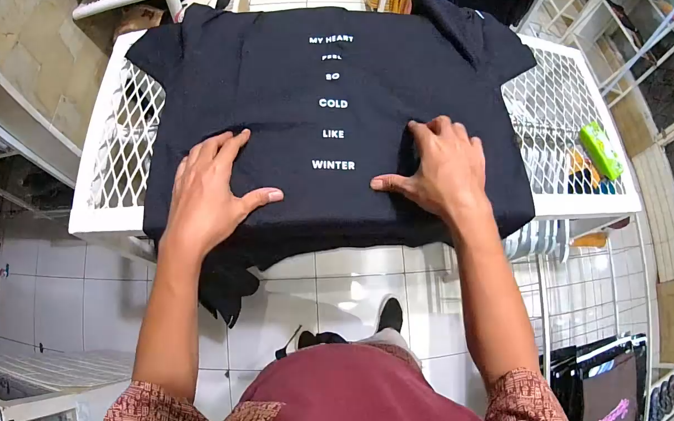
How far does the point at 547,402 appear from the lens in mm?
272

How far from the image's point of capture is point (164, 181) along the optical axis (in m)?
0.423

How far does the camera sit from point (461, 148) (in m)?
0.374

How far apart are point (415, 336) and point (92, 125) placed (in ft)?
4.687

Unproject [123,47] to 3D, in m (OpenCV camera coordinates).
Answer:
(-0.390, -0.305, 0.488)

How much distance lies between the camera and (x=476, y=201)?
0.335 meters

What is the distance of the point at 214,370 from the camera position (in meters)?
1.329

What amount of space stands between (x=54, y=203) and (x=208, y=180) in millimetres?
1015

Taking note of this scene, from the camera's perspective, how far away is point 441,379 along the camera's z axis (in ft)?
4.825

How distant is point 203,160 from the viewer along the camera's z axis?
1.223 ft

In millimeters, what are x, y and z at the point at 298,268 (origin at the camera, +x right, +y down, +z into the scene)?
(-164, 246, 1429)

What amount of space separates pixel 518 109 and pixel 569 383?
72.5 centimetres

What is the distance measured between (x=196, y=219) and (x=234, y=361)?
1203mm

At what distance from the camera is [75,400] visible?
1.594 ft

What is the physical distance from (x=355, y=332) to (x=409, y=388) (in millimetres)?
1113

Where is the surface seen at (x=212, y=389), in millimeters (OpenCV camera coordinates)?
(-522, 750, 1228)

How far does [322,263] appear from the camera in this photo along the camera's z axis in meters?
1.465
